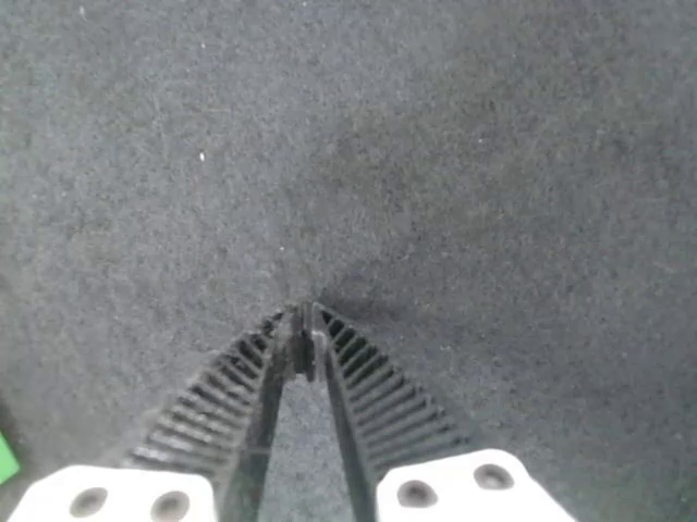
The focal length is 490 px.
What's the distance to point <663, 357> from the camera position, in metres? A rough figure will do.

around 0.12 metres

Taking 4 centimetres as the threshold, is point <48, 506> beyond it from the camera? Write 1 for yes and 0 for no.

1

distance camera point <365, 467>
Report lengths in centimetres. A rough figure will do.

around 8 centimetres

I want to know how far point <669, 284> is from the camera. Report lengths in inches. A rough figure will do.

around 5 inches

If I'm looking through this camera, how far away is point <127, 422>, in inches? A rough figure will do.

around 5 inches

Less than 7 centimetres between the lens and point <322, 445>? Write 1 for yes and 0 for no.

0

